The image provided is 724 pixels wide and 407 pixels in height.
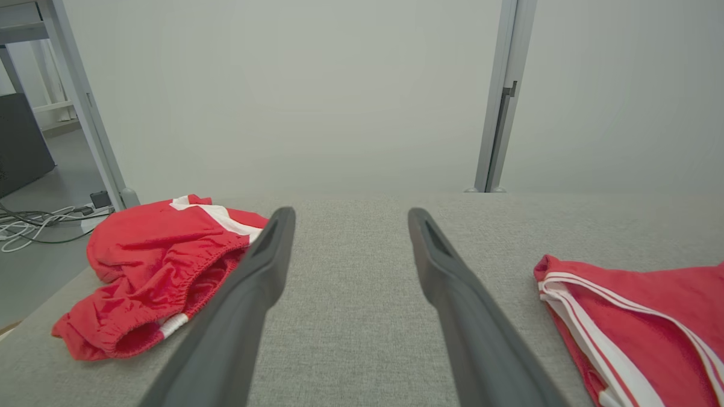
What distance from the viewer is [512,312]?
0.243 meters

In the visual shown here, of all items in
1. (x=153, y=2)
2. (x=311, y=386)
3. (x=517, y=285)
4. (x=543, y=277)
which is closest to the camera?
(x=311, y=386)

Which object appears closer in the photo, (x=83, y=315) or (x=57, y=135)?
(x=83, y=315)

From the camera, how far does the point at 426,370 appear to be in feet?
0.680

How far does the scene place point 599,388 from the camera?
7.14 inches

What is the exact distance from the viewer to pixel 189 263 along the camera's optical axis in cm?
27.5

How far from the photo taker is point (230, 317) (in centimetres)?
6.5

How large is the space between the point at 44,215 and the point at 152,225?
4.480 ft

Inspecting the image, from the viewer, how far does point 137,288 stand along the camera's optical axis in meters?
0.247

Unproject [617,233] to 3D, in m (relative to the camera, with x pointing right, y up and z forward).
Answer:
(0.302, -0.035, 0.339)

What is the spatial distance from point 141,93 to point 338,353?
2.625 ft

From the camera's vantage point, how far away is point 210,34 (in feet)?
2.050

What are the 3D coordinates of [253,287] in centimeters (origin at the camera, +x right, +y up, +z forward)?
(-2.7, -2.1, 7.3)

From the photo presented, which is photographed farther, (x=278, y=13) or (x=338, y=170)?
(x=338, y=170)

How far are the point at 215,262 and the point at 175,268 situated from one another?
0.035 meters

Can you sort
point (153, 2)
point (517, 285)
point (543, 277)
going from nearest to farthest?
point (543, 277), point (517, 285), point (153, 2)

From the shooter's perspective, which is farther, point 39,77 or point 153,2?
point 39,77

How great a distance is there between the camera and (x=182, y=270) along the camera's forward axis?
27.1cm

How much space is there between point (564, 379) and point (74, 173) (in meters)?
2.229

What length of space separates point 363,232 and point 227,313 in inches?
11.62

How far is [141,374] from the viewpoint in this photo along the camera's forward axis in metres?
0.213

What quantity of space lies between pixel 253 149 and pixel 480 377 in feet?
2.539

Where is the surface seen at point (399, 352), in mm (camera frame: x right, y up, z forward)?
(28, -111, 219)
